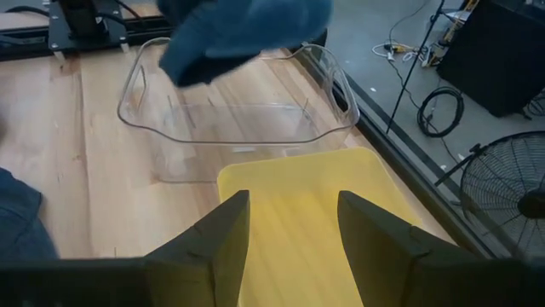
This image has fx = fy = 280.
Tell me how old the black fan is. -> I can't tell the fan's age from a photo.
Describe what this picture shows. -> A black two-fingered gripper is over a light wooden table with a clear plastic bin, a yellow tray-like object and blue cloth, with a black fan and cables on the grey floor beyond.
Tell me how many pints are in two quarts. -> Four pints.
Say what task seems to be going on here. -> A piece of blue cloth seems to be being moved into or out of the clear bin.
Which is the closer of the two, the bin at pixel <238, 128> or the surface at <477, 56>? -> the bin at pixel <238, 128>
The surface at <271, 190>: more than 70 cm from the lens or not? -> no
distance from camera to the surface at <405, 159>? -> about 39.8 cm
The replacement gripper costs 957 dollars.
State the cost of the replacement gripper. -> The replacement gripper costs 957 dollars.
